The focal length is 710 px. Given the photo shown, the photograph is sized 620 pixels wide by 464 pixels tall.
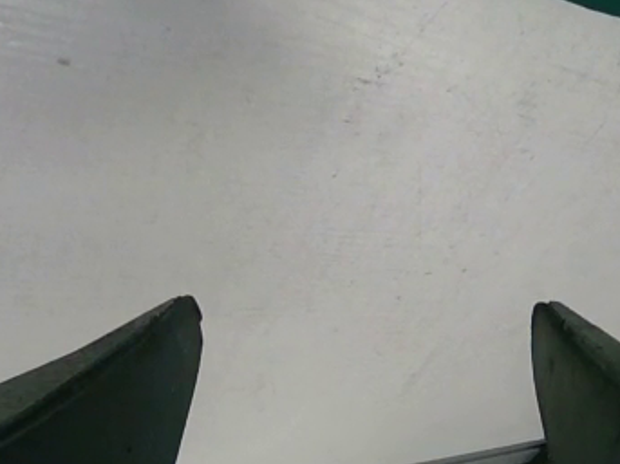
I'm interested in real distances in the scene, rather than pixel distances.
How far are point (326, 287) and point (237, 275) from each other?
0.160 ft

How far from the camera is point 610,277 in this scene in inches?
17.62

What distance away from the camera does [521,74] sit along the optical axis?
11.46 inches

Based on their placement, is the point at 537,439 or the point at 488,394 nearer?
the point at 488,394

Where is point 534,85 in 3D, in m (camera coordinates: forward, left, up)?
(0.298, -0.097, 0.063)

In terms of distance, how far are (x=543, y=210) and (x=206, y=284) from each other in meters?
0.179

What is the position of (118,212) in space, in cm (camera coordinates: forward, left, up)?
(26.1, 6.7, 0.7)

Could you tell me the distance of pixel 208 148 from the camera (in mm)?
257

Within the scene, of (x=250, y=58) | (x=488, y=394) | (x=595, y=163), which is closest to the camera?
(x=250, y=58)

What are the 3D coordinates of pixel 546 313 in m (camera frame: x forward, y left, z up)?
(0.134, -0.046, -0.016)

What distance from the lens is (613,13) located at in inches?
10.28

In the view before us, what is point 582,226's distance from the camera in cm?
39.2

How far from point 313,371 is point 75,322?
13.7 cm

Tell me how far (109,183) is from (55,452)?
17.1 cm

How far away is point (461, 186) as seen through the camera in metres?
0.325

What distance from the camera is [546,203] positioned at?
36.2 cm

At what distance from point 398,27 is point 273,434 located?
25.1 centimetres

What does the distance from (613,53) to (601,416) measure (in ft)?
0.824

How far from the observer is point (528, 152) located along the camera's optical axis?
0.328 metres

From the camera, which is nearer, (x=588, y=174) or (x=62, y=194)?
(x=62, y=194)

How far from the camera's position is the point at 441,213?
0.333m

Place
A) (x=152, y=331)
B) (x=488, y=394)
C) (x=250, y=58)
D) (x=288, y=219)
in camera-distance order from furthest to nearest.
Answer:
1. (x=488, y=394)
2. (x=288, y=219)
3. (x=250, y=58)
4. (x=152, y=331)

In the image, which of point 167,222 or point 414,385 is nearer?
point 167,222
